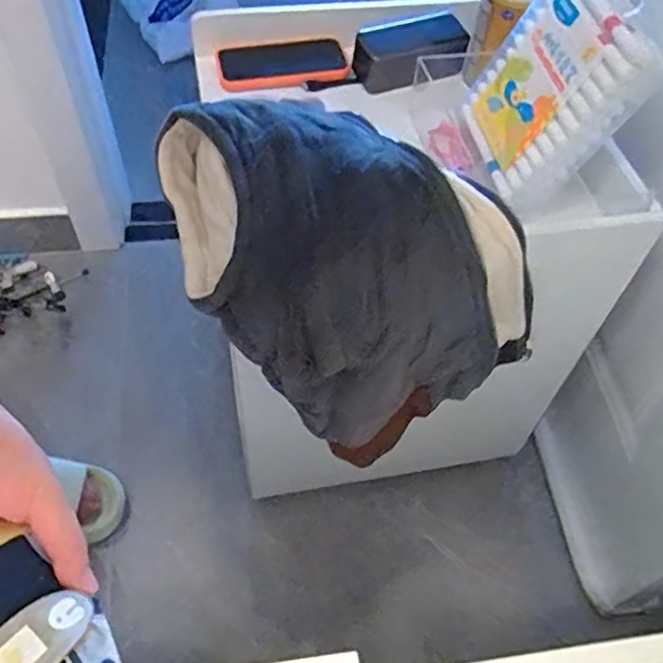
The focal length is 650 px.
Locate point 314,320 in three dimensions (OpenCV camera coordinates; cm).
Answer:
(-1.2, -0.8, 48.1)

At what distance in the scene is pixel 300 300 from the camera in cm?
47.9

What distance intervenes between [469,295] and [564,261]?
0.609ft

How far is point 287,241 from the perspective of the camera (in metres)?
0.486

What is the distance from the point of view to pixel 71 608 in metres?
0.299

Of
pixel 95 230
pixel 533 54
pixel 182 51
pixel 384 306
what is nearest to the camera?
pixel 384 306

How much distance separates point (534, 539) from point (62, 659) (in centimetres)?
76.7

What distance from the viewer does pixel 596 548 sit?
0.894m

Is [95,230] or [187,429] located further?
[95,230]

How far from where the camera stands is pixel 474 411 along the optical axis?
0.883 m

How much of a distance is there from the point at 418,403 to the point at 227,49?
0.485 metres

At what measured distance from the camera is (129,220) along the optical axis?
49.28 inches

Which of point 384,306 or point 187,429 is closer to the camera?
point 384,306

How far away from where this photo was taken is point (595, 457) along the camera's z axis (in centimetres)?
90.1

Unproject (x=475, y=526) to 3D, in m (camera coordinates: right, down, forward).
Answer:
(0.205, 0.277, 0.922)

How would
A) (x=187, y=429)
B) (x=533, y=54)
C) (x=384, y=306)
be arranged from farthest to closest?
1. (x=187, y=429)
2. (x=533, y=54)
3. (x=384, y=306)

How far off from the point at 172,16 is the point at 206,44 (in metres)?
0.920

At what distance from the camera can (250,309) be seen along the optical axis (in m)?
0.490

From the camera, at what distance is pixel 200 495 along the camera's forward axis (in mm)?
956

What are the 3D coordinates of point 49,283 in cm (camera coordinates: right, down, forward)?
(-49.2, -8.4, 113.3)

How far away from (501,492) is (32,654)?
0.775m

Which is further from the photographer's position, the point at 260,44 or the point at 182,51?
the point at 182,51

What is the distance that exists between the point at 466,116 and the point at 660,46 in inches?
8.16
